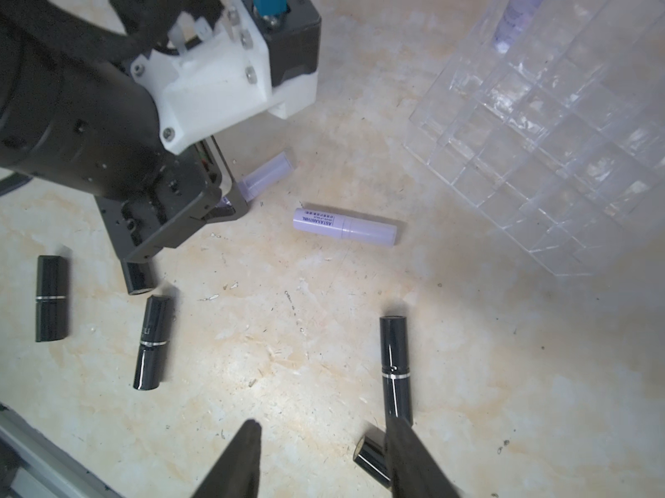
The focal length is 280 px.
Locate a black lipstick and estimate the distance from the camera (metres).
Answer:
(372, 459), 0.196 metres

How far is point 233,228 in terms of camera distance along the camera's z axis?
244 millimetres

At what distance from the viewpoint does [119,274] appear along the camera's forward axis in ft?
0.84

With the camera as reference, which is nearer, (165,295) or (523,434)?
(523,434)

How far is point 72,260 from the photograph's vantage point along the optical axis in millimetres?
264

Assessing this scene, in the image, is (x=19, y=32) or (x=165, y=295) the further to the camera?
(x=165, y=295)

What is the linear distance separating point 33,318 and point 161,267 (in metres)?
0.15

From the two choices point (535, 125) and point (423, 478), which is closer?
point (423, 478)

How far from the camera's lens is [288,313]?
0.23 metres

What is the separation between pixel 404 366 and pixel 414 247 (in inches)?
3.26

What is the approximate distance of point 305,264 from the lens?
23.2cm

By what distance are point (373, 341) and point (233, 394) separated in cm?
12.6

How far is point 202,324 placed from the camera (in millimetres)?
240

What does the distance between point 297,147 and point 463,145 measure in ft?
0.43

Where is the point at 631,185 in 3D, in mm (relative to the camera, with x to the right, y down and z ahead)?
(206, -41, 205)

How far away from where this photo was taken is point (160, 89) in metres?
0.12

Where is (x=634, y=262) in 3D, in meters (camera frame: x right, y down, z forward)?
(0.207, 0.009, 0.200)

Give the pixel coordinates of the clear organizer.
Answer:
(566,142)

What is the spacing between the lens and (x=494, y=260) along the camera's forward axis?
21.2cm
